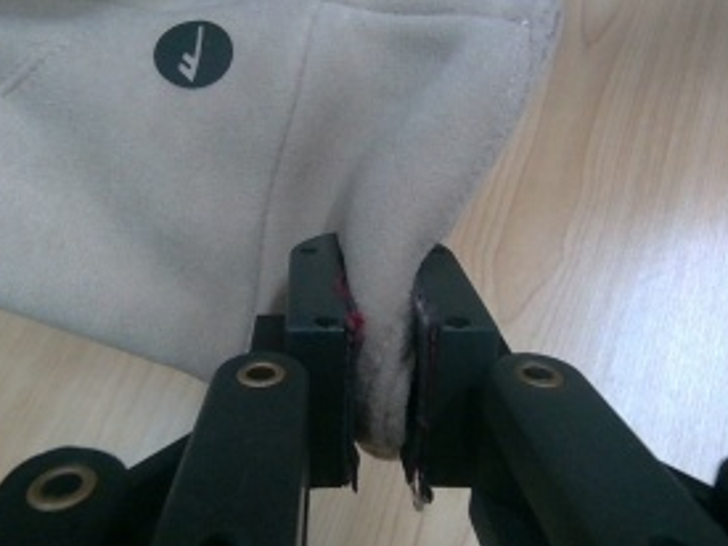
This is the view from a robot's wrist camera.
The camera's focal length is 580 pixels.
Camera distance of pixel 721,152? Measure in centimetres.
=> 22.5 cm
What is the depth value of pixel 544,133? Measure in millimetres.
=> 236 mm
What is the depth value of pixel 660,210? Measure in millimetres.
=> 219 mm
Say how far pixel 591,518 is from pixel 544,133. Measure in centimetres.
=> 20.5 cm
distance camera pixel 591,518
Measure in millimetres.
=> 53 mm
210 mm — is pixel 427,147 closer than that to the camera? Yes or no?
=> Yes
